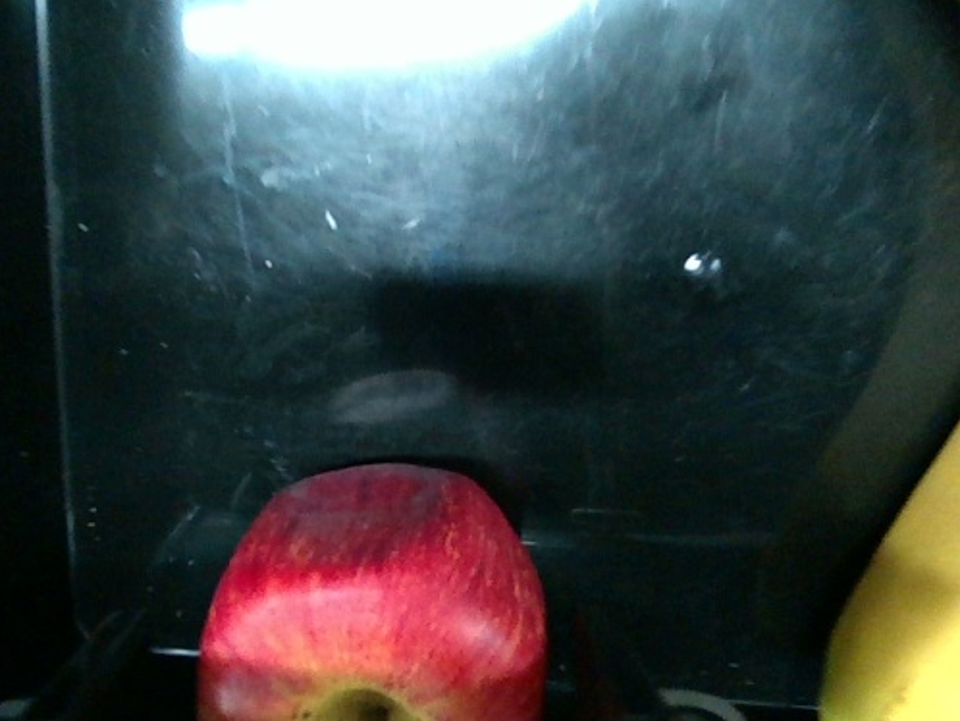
Approaching the banana to sweep it over to the red-yellow apple: come at it from the left or right, in camera terms?
Answer: right
Suppose each object is pasted where the other one was. Is the red-yellow apple now to the right or left of the banana?
Answer: right
